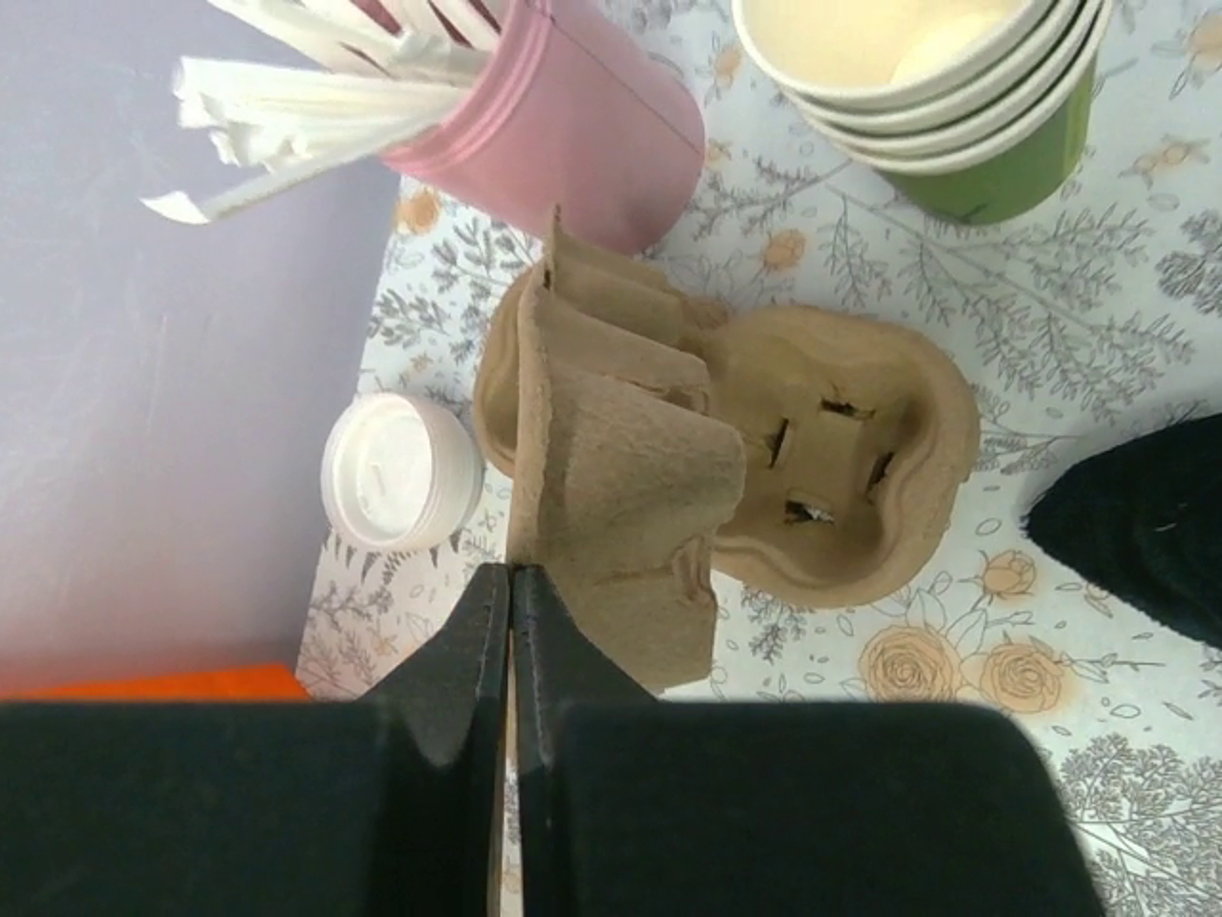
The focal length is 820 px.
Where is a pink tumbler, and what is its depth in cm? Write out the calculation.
Pixel: (575, 134)
Endpoints: (504, 218), (642, 52)
Apparent size = √((642 - 504)² + (218 - 52)²) = 216 px
Actual size ≈ 9.4 cm
Distance from the camera = focal length · actual size / apparent size = 820 · 9.4 / 216 = 35.7 cm
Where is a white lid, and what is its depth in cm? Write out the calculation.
Pixel: (400, 476)
Endpoints: (401, 396), (401, 551)
Apparent size = 551 - 396 = 155 px
Actual size ≈ 8.7 cm
Distance from the camera = focal length · actual size / apparent size = 820 · 8.7 / 155 = 46.0 cm
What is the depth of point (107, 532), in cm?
49.5
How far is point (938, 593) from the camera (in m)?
0.335
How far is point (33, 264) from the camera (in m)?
0.432
